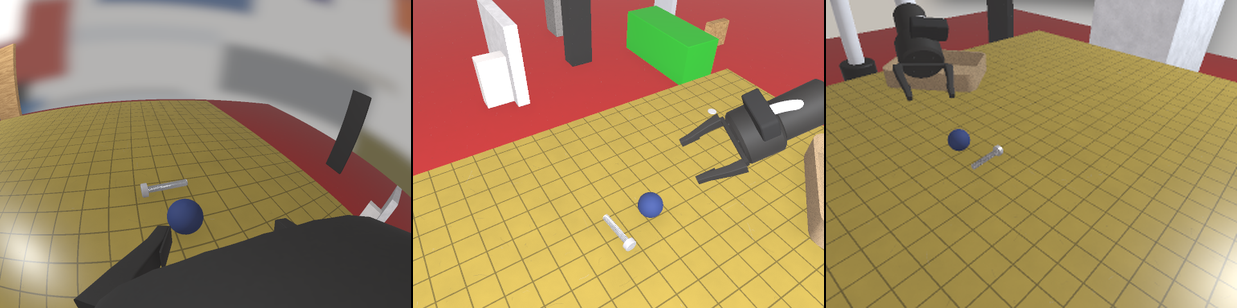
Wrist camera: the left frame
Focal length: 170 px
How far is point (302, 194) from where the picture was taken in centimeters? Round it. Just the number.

26

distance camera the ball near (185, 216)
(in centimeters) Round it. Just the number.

16

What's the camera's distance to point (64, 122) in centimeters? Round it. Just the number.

40

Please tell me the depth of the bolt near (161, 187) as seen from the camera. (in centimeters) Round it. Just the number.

23

